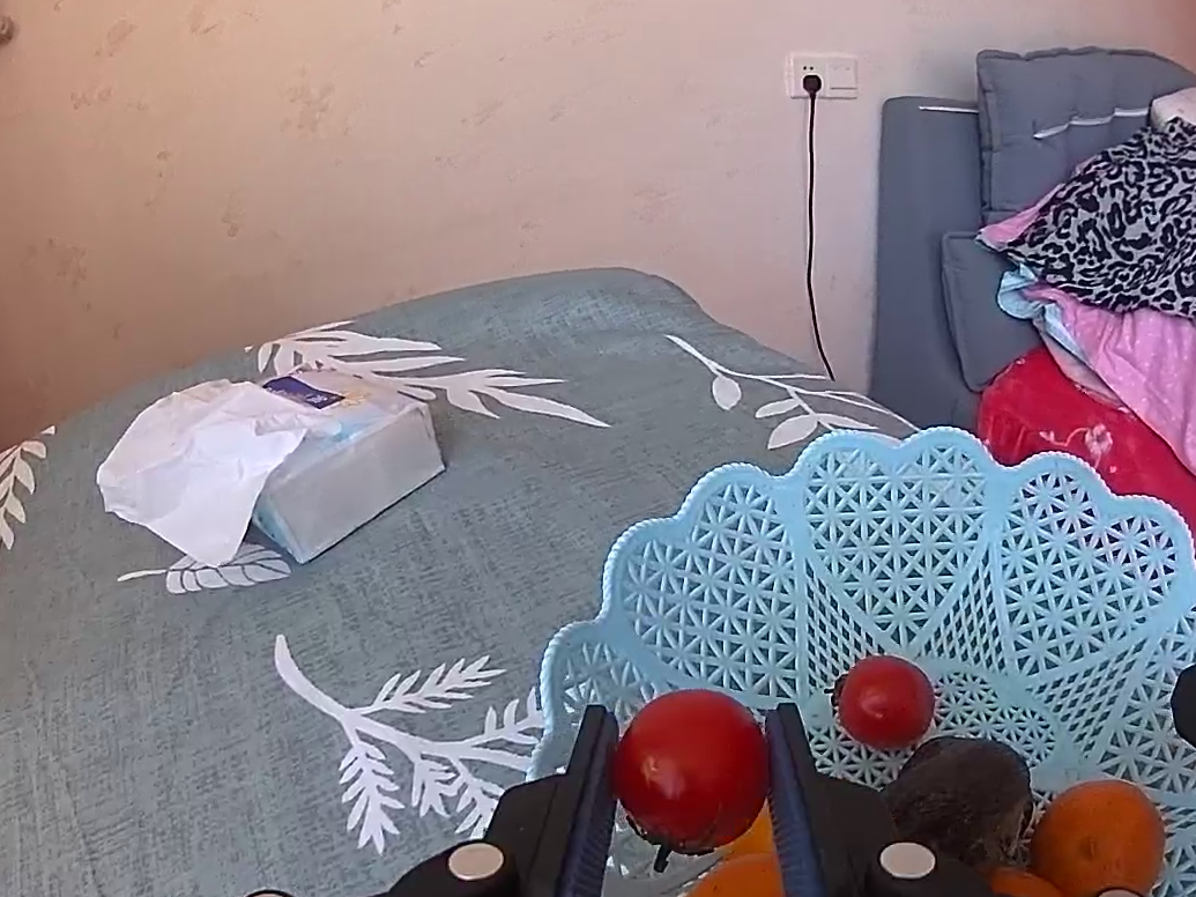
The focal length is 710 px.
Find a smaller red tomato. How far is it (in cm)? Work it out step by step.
Position in the image: (886, 702)
Endpoints: (885, 655), (885, 750)
Span in pixels = 750 - 655 = 95 px
Actual span ≈ 2.8 cm
Distance from the camera = focal length × actual span / span in pixels = 710 × 2.8 / 95 = 20.9 cm
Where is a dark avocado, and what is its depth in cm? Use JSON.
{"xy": [965, 788], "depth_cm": 13.7}
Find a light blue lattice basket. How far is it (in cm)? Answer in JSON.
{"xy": [988, 566], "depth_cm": 23.2}
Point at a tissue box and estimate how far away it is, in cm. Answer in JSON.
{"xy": [329, 462], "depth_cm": 27.8}
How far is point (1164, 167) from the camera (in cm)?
107.0
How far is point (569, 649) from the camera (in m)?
0.18
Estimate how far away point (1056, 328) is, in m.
1.17
